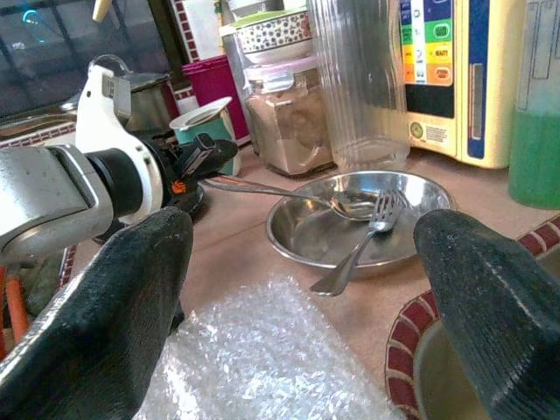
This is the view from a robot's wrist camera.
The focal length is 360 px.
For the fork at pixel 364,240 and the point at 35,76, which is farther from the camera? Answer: point at 35,76
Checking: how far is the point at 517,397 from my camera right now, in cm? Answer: 6.0
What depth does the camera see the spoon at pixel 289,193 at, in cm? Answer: 35.6
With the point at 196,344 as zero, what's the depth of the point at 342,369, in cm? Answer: -4.5
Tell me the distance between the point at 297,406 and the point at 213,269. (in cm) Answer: 17.8
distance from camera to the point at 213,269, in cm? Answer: 33.7
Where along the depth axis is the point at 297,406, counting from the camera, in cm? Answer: 18.1
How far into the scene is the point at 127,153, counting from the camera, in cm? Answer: 24.4
